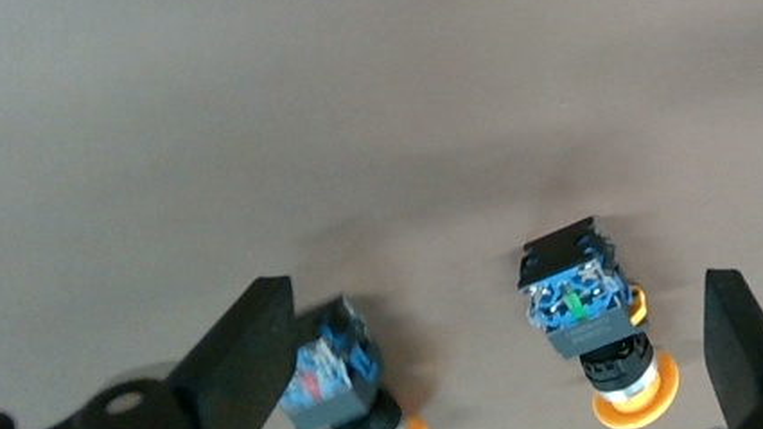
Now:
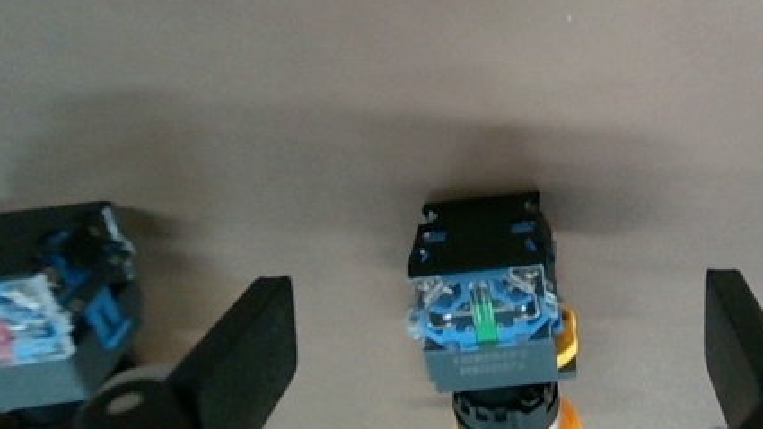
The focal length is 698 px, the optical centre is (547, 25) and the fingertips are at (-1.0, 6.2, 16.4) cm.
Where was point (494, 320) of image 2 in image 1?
[580, 303]
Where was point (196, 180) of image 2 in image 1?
[388, 267]
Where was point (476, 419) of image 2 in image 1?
[596, 372]
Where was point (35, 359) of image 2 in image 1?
[333, 393]
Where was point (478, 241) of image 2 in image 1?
[556, 256]
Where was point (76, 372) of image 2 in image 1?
[357, 397]
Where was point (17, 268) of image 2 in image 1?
[308, 338]
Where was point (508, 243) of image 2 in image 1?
[575, 251]
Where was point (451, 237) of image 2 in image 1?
[541, 258]
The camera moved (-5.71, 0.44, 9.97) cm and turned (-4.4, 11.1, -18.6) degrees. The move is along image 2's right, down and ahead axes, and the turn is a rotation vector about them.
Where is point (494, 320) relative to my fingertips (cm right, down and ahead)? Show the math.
In image 1: (580, 303)
Lens distortion: small
With the camera's turn undone = (580, 303) rotated by (4.4, -11.1, 18.6) degrees = (365, 223)
Parallax in x = 365 - 494 = -129 px
Pixels from centre = 365 - 547 = -182 px
Depth = (focal length * move right - pixels from centre * move ahead) / parallax = (698 * (-5.71) - (-182) * 9.97) / (-129) = (-3985.58 - (-1814.54)) / (-129) = -2171.04 / (-129) = 16.8 cm
Right of the camera = (x - centre x) * depth / focal length = (494 - 547) * 16.8 / 698 = -1.3 cm
Down from the camera = (y - centre y) * depth / focal length = (320 - 25) * 16.8 / 698 = 7.1 cm
Offset = (right, down, depth) - fingertips = (-1.3, 7.1, 16.8) - (-1.0, 6.2, 16.4) = (-0.3, 0.9, 0.4) cm
Between the fingers? yes
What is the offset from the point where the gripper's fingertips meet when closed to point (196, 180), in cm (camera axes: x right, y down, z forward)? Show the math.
In image 1: (388, 267)
Lens distortion: small
With the camera's turn undone = (388, 267) rotated by (4.4, -11.1, 18.6) degrees = (178, 136)
Parallax in y = 136 - 180 = -44 px
Pixels from centre = 136 - 25 = 111 px
Depth = (focal length * move down - pixels from centre * move ahead) / parallax = (698 * 0.44 - 111 * 9.97) / (-44) = (307.12 - 1106.67) / (-44) = -799.55 / (-44) = 18.2 cm
Right of the camera = (x - centre x) * depth / focal length = (196 - 547) * 18.2 / 698 = -9.2 cm
Down from the camera = (y - centre y) * depth / focal length = (180 - 25) * 18.2 / 698 = 4.0 cm
Offset = (right, down, depth) - fingertips = (-9.2, 4.0, 18.2) - (-1.0, 6.2, 16.4) = (-8.2, -2.2, 1.8) cm
Between the fingers? no
